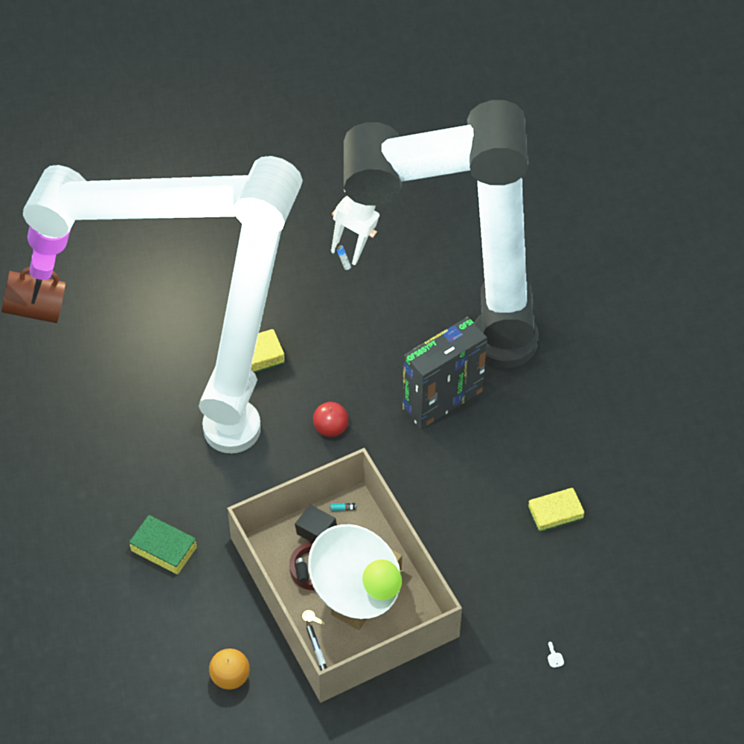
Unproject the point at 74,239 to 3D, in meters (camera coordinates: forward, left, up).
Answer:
(4.153, 0.664, 0.294)

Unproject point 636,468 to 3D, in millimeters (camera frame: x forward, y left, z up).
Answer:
(3818, -542, -197)

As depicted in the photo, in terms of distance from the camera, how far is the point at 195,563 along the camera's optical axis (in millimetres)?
3691

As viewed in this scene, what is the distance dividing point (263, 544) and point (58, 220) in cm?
78.9

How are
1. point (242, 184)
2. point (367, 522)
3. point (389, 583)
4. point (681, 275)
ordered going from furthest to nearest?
point (681, 275)
point (367, 522)
point (389, 583)
point (242, 184)

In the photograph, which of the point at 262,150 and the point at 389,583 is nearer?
the point at 389,583

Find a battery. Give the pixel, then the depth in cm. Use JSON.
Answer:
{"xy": [342, 507], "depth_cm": 374.6}

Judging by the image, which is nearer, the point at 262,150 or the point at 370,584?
the point at 370,584

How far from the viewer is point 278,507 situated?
12.161 feet

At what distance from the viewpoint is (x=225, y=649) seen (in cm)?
352.1

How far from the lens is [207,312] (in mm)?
4040

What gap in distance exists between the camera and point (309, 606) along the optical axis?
3.634 metres

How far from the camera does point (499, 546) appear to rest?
12.186ft

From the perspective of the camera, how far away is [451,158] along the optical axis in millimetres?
3460

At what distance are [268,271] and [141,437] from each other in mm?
667

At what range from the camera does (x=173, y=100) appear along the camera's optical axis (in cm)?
439.1

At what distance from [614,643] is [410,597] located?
0.405 m

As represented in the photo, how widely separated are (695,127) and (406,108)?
0.675m
